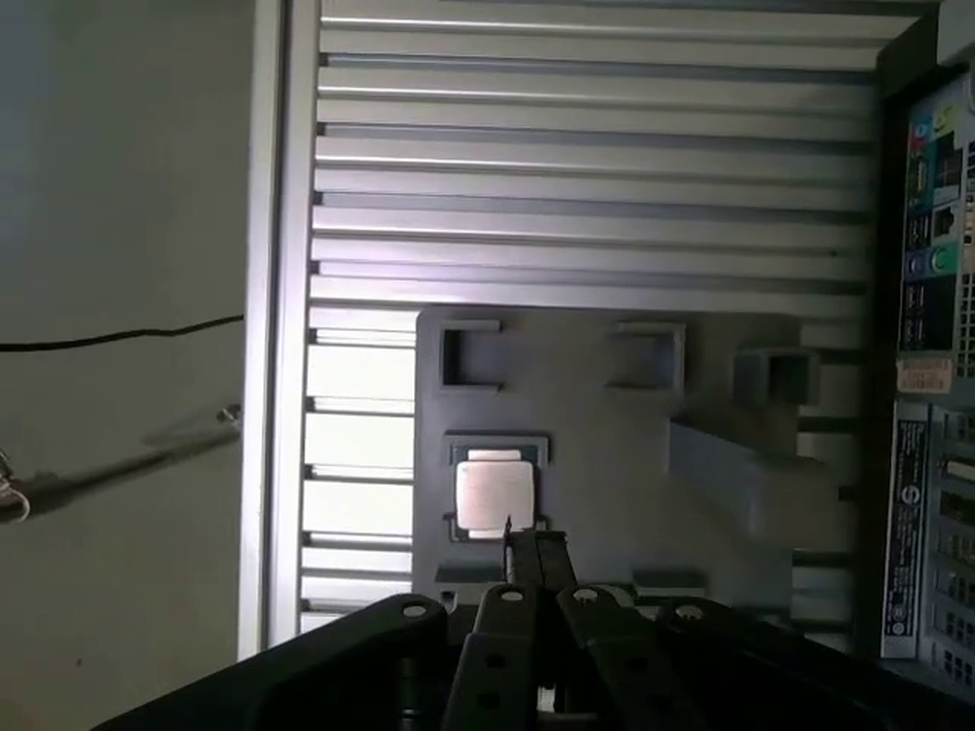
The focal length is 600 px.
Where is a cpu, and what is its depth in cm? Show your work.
Position in the image: (497, 495)
Edge pixels: (456, 500), (533, 500)
Span in pixels = 533 - 456 = 77 px
True span ~ 4.2 cm
Distance = focal length * true span / span in pixels = 600 * 4.2 / 77 = 32.7 cm
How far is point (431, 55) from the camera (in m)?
0.34
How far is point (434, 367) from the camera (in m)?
0.31
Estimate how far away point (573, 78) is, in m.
0.34
